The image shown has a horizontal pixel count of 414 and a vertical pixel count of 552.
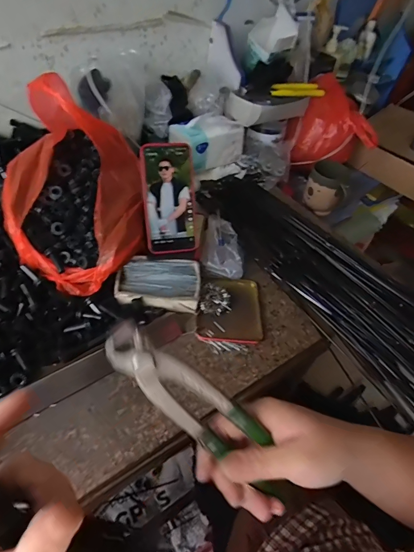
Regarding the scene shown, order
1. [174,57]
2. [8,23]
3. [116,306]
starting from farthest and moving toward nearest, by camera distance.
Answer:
[174,57]
[8,23]
[116,306]

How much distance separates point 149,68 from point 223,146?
0.247 m

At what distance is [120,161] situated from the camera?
0.551 m

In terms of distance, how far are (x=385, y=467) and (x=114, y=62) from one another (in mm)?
749

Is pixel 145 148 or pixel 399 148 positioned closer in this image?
pixel 145 148

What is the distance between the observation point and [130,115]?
0.701 metres

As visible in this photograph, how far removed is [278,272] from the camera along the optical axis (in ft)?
2.024

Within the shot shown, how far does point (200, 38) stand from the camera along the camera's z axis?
2.751 ft

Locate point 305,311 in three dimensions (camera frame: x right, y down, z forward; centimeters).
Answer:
(15.9, 5.8, 58.8)

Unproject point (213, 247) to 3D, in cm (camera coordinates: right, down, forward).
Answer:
(1.0, -4.9, 61.6)

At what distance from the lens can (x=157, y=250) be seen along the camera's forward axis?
55.5 cm

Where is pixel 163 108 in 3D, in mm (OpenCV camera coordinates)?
(-93, -357, 747)

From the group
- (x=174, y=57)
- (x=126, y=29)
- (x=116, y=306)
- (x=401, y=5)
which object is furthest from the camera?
(x=401, y=5)

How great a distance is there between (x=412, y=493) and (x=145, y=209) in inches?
17.61

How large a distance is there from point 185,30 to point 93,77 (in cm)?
31.1

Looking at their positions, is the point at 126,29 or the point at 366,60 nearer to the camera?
the point at 126,29

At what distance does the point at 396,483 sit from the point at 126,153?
1.753ft

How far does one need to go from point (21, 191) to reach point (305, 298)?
0.470 meters

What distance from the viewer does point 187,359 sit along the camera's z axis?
20.03 inches

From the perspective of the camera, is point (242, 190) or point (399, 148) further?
point (399, 148)

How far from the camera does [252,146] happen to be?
845mm

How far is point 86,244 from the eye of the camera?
1.717ft

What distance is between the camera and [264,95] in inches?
32.21
